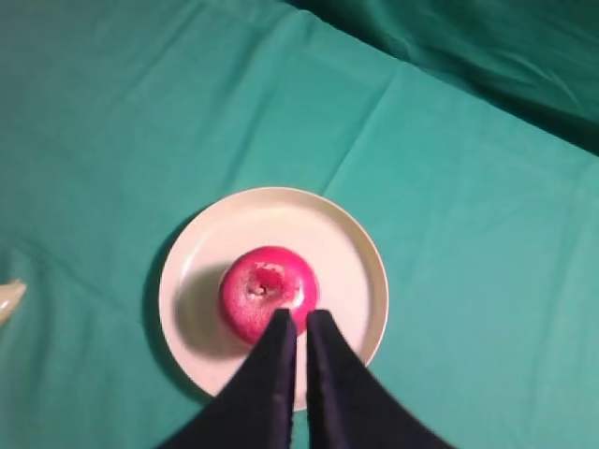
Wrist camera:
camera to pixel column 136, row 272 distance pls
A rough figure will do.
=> 15in
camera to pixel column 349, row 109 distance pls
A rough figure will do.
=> 18in
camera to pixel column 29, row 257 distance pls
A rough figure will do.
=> 15in
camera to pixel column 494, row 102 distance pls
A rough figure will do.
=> 20in
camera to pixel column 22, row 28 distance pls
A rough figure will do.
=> 19in
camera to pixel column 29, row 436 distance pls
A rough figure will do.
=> 14in
